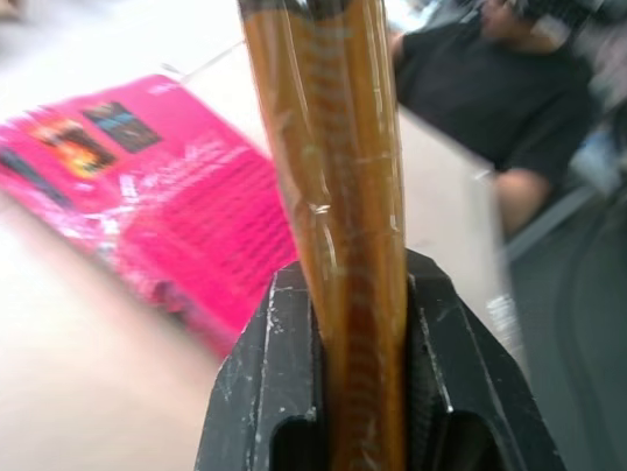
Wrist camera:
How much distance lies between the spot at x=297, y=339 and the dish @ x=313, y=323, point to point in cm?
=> Dish not visible.
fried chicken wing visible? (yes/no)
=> No.
